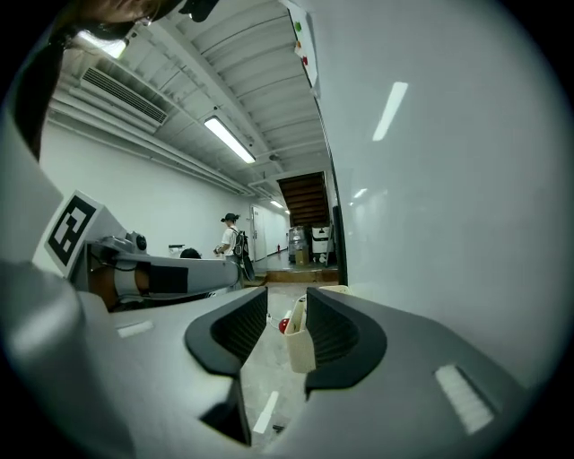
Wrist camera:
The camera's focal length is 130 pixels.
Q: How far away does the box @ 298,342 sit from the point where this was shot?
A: 0.17m
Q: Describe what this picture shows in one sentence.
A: A wide-angle view past a gripper's two dark jaws shows a white-walled indoor space with ceiling lights, a glossy pale panel on the right, and a person in a dark hat standing in the background.
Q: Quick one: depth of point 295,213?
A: 3.74m
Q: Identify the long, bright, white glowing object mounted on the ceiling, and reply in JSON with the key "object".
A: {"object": "ceiling light"}
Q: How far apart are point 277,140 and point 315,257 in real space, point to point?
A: 2.67m
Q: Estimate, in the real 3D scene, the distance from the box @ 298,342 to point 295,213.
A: 3.62m
